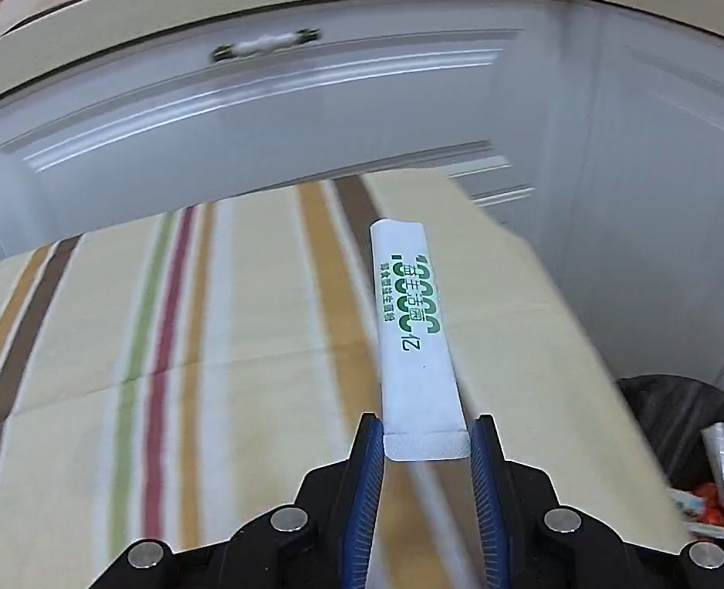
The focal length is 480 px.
Query: Could you check which is nearer to the camera, the point at x=258, y=426 or the black trash bin?
Result: point at x=258, y=426
Query: At which pixel can you see a long white sachet, and how far away, in centimetres?
Result: x=413, y=325, 14 cm
Query: How far does the camera sit from the point at x=679, y=180, in centimetres? A rough figure will do.
Result: 47
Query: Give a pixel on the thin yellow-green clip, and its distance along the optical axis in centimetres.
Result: not visible
Query: Let me know the depth of the point at x=294, y=483. Report lengths in centimetres. A rough figure will do.
Result: 20
